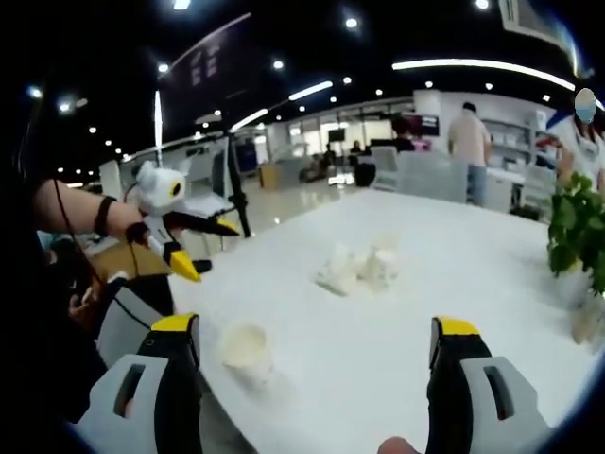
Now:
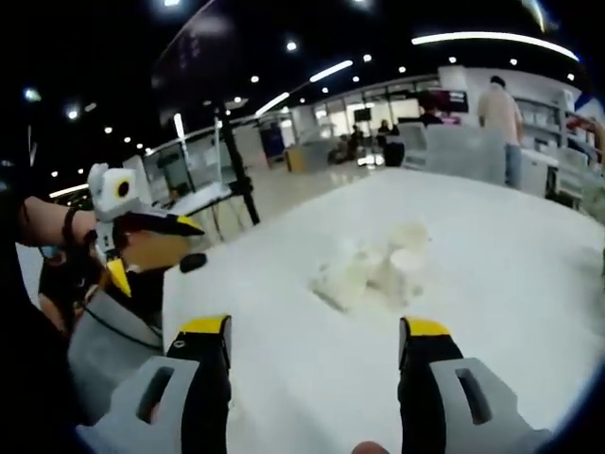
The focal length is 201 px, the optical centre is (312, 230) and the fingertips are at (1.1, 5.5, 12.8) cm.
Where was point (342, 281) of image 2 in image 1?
[342, 272]
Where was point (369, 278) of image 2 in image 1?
[358, 272]
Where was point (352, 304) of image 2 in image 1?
[349, 290]
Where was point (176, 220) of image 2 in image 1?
[216, 222]
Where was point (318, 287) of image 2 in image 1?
[321, 279]
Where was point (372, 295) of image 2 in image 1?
[361, 284]
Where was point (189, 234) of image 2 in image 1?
[226, 234]
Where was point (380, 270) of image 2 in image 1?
[365, 266]
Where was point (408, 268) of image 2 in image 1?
[388, 261]
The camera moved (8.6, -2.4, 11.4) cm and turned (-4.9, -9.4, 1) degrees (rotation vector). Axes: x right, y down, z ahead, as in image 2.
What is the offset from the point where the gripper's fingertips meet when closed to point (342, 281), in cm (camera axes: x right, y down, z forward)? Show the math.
Same point in image 1: (342, 272)
Lens distortion: small
Without the rotation = (342, 272) rotated by (4.9, 9.4, -1) degrees = (377, 255)
Parallax in x = 377 - 342 = 35 px
Pixels from centre = 377 - 312 = 65 px
Depth = (focal length × move right - pixels from centre × move ahead) / parallax = (201 × 8.6 - 65 × 11.4) / 35 = (1728.6 - 741) / 35 = 987.6 / 35 = 28.2 cm
Right of the camera ≈ 4.3 cm
Down from the camera ≈ 7.4 cm
Offset = (right, down, depth) - fingertips = (4.3, 7.4, 28.2) - (1.1, 5.5, 12.8) = (3.2, 1.9, 15.4) cm
Between the fingers? no
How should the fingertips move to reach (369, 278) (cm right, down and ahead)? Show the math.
Same point in image 1: (358, 272)
Lens distortion: small
Without the rotation = (358, 272) rotated by (4.9, 9.4, -1) degrees = (394, 255)
Parallax in x = 394 - 369 = 25 px
Pixels from centre = 394 - 312 = 82 px
Depth = (focal length × move right - pixels from centre × move ahead) / parallax = (201 × 8.6 - 82 × 11.4) / 25 = (1728.6 - 934.8) / 25 = 793.8 / 25 = 31.8 cm
Right of the camera ≈ 9.3 cm
Down from the camera ≈ 8.0 cm
Offset = (right, down, depth) - fingertips = (9.3, 8.0, 31.8) - (1.1, 5.5, 12.8) = (8.2, 2.5, 19.0) cm
Between the fingers? no
